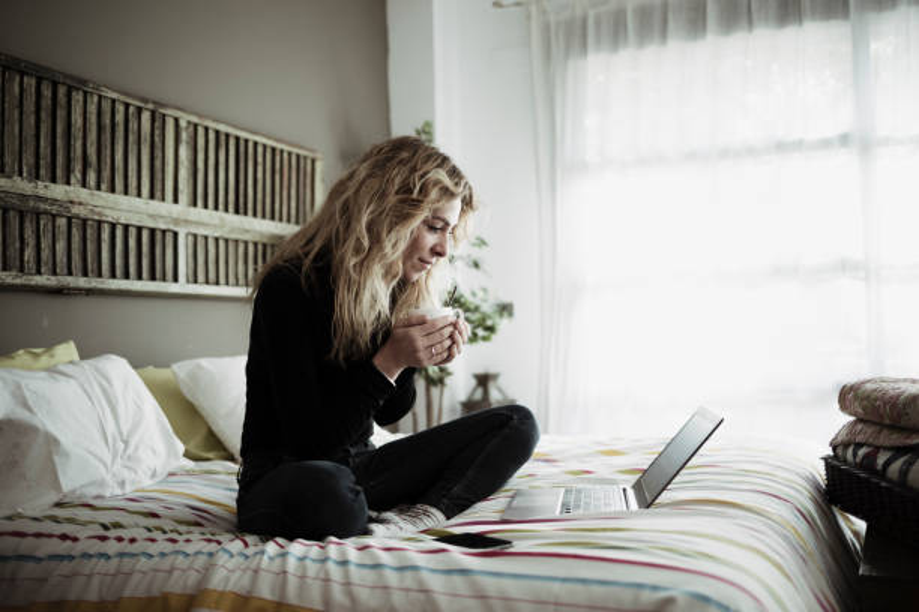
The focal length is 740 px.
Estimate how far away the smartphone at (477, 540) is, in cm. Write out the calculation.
Edge pixels: (436, 541), (511, 541)
Real span across the line of sight ≈ 10.9 cm
Apparent span = 511 − 436 = 75 px
Depth = focal length × real span ÷ apparent span = 740 × 10.9 ÷ 75 = 107.5 cm
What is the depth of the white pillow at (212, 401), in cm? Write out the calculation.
Edge pixels: (237, 355), (237, 459)
Real span across the line of sight ≈ 29.6 cm
Apparent span = 459 − 355 = 104 px
Depth = focal length × real span ÷ apparent span = 740 × 29.6 ÷ 104 = 210.6 cm
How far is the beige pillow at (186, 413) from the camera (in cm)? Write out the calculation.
Edge pixels: (146, 366), (212, 460)
Real span across the line of sight ≈ 32.6 cm
Apparent span = √((212 − 146)² + (460 − 366)²) = 115 px
Depth = focal length × real span ÷ apparent span = 740 × 32.6 ÷ 115 = 209.8 cm
